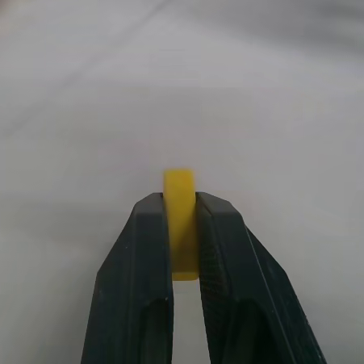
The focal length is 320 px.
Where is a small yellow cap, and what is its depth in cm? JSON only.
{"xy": [180, 217], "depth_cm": 8.8}
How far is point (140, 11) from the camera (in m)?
0.252
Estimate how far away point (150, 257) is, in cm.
6.6
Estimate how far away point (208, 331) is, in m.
0.073
